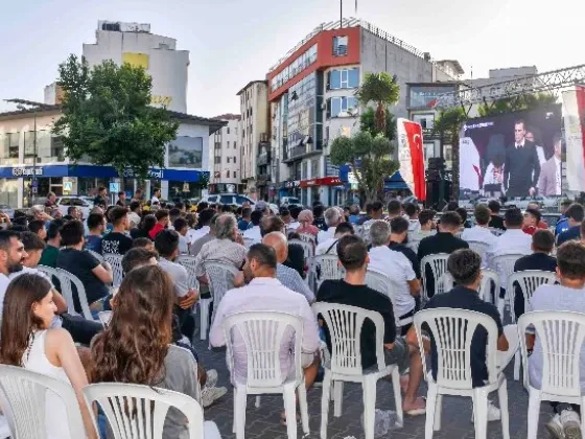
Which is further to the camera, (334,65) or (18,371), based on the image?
(334,65)

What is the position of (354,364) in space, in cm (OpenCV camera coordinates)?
(46, 106, 498)

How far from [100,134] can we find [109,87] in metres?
2.58

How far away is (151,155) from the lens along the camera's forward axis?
34719mm

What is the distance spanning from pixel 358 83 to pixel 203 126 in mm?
18660

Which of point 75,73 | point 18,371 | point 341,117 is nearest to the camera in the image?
point 18,371

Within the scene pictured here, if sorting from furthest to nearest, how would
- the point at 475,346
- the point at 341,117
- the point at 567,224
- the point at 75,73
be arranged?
the point at 341,117, the point at 75,73, the point at 567,224, the point at 475,346

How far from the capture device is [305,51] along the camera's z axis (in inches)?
2559

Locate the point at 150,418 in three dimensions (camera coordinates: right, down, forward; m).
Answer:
(-0.59, 0.83, 2.84)

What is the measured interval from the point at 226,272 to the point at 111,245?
206 centimetres

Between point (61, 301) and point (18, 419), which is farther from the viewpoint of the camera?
point (61, 301)

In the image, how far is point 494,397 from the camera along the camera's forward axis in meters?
6.36

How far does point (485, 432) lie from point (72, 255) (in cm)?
448

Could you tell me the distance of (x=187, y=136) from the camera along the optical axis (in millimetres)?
45156

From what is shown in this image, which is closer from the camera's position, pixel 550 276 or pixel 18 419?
pixel 18 419

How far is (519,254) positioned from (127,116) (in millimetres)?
29081

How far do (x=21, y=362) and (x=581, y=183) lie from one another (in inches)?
680

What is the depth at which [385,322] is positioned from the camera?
4.97 m

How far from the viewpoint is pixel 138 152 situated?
1352 inches

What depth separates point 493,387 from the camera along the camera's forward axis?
4672 millimetres

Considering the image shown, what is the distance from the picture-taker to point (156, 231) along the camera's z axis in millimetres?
10445

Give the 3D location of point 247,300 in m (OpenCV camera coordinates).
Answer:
(-0.33, 0.59, 4.92)

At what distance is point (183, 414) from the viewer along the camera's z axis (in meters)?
3.01
